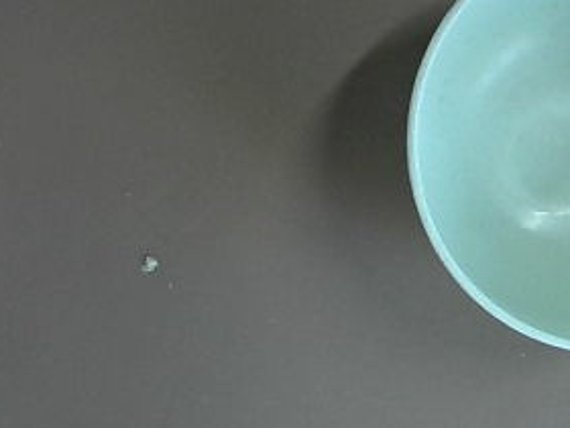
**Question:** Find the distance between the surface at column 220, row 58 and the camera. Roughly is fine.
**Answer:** Around 336 millimeters

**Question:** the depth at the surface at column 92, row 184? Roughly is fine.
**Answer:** Around 338 millimeters

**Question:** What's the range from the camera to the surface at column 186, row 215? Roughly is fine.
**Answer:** Around 340 millimeters

